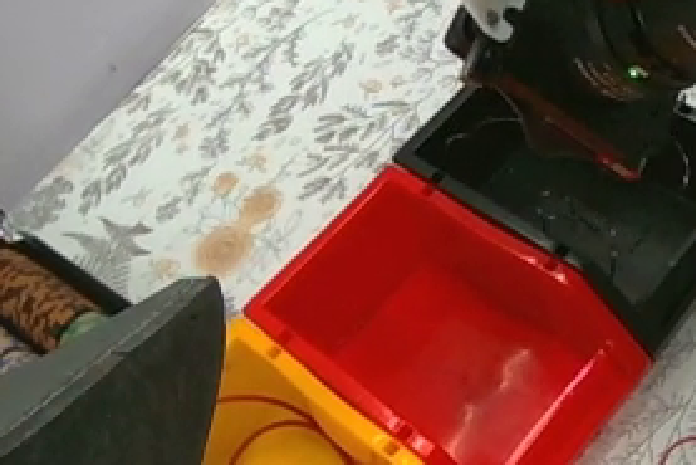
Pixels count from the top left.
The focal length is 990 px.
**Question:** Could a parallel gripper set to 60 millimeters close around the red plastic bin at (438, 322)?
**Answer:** No.

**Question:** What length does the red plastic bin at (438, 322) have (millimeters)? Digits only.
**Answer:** 181

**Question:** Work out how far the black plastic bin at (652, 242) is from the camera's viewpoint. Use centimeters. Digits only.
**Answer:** 59

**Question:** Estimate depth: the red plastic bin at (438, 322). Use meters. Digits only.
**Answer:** 0.59

